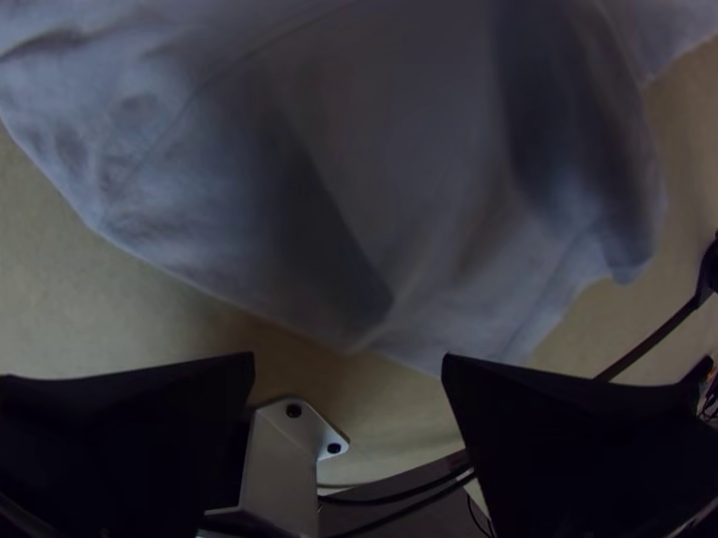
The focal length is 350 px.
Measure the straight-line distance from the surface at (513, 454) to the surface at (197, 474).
7.7 cm

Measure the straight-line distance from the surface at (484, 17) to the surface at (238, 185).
9.9 cm

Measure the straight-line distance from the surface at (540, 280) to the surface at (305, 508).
15.1 cm

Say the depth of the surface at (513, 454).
6.5 cm

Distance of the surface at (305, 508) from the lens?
13.6 cm

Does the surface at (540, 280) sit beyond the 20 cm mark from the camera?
No

